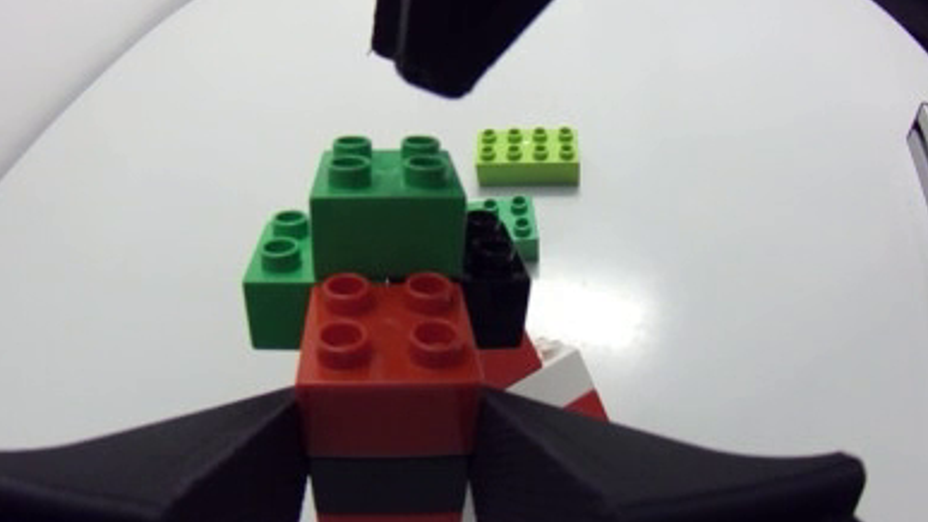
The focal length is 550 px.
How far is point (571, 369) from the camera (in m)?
0.200
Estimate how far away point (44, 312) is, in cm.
36.0
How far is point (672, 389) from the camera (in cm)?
22.5
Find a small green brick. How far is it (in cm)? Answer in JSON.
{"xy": [279, 276], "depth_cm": 12.0}
